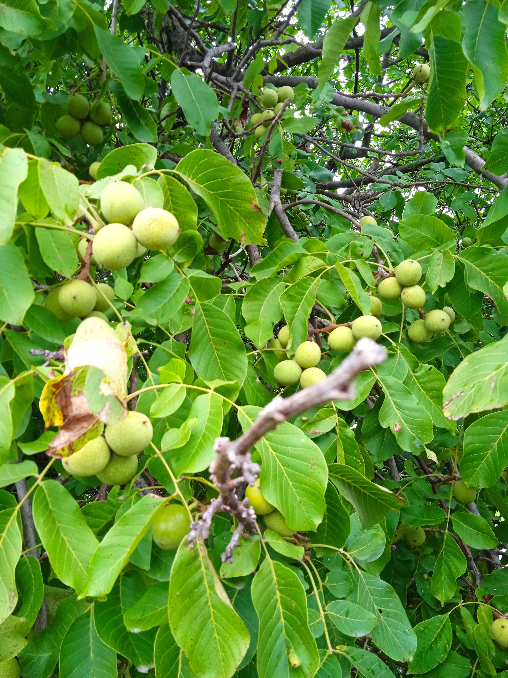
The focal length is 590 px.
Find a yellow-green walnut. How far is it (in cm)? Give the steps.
Pixel: (129, 434)
Edges: (109, 445), (151, 422)
Size in the image = sqrt((151 - 109)**2 + (445 - 422)**2) = 48 px
True size ~ 4.7 cm
Depth = focal length * true size / size in the image = 590 * 4.7 / 48 = 57.8 cm
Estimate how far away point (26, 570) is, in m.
0.666
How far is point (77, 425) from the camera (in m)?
0.542
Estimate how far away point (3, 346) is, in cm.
68.4
